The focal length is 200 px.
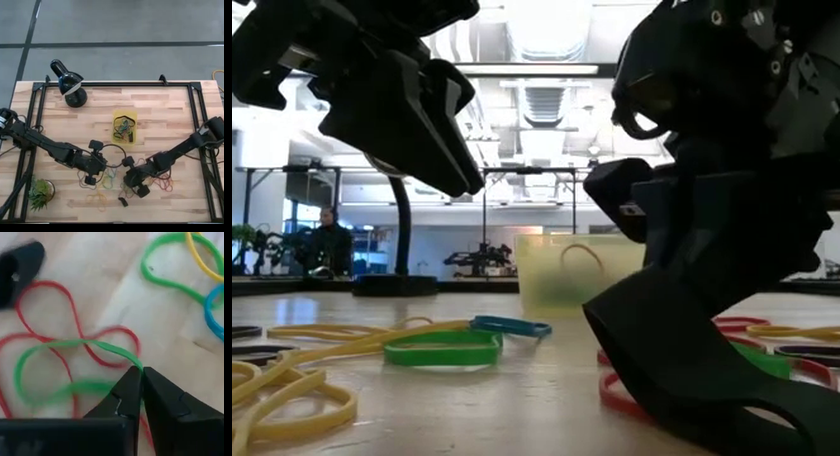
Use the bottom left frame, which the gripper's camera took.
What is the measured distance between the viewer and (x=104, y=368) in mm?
111

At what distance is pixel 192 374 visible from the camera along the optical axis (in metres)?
0.113

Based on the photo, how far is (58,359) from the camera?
11.1 cm

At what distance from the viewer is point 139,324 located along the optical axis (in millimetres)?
120

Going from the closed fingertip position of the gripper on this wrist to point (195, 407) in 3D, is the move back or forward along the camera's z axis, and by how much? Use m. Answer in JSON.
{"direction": "back", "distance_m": 0.044}

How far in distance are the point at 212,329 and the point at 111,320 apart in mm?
62

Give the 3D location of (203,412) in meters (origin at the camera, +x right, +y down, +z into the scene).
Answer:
(0.029, 0.021, 0.061)

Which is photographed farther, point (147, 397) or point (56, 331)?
point (56, 331)

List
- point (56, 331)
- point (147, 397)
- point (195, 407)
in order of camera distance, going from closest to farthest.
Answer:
point (195, 407) < point (147, 397) < point (56, 331)

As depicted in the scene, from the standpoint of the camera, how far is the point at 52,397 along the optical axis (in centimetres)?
10.5

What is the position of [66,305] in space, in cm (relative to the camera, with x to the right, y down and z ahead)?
(-2.6, -2.3, 12.1)

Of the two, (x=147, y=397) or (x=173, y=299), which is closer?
(x=147, y=397)

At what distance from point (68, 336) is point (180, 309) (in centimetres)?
7.0

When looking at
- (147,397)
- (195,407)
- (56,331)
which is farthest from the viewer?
(56,331)

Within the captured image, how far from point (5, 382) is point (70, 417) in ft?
0.122

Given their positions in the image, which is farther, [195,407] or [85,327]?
[85,327]

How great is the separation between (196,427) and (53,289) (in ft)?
0.351

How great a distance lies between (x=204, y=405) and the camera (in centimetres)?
6.6

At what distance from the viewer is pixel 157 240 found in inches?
5.46

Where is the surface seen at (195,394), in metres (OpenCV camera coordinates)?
(0.046, 0.028, 0.109)

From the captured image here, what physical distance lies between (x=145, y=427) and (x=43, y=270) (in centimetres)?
10.8

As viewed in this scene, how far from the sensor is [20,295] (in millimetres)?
113

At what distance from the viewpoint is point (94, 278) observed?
0.419 ft

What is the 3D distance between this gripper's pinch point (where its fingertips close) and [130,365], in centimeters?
1.1

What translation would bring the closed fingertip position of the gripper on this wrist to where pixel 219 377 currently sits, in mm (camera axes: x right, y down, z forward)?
(44, 1, 5)

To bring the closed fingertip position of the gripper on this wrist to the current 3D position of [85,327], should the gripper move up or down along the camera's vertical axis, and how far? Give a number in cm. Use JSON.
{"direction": "up", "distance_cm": 2.8}

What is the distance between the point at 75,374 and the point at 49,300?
0.047m
